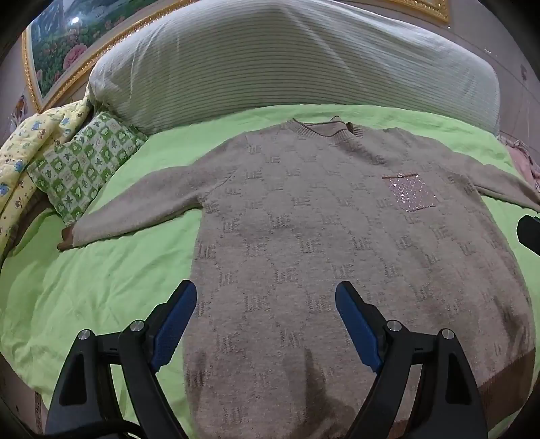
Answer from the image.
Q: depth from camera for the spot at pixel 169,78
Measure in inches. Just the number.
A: 15.6
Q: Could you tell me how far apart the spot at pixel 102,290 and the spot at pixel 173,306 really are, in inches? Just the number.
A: 10.9
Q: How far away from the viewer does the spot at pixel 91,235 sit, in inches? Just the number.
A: 12.2
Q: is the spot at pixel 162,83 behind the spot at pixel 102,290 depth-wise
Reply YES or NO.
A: YES
